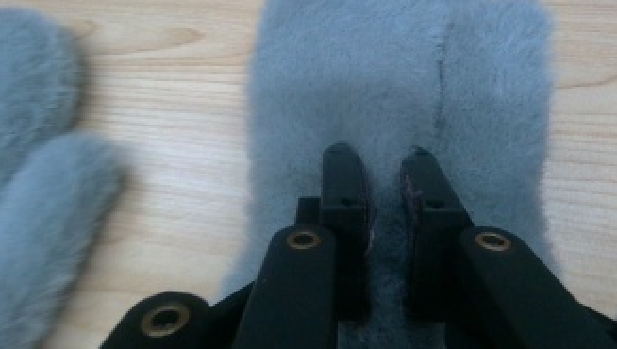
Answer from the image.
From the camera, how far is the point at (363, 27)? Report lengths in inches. 5.2 inches
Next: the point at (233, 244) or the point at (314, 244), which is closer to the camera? the point at (314, 244)
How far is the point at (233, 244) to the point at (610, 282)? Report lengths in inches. 4.9 inches
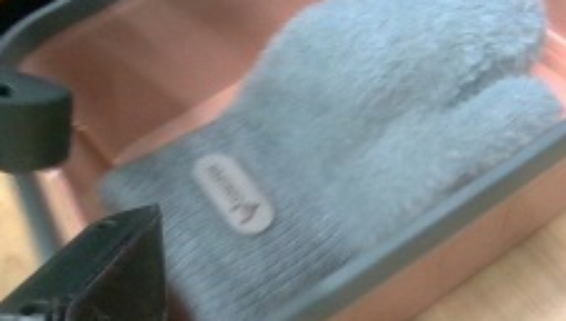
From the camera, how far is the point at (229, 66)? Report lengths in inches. 12.3 inches
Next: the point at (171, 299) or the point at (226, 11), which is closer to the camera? the point at (171, 299)
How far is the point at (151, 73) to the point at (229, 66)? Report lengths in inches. 1.7 inches
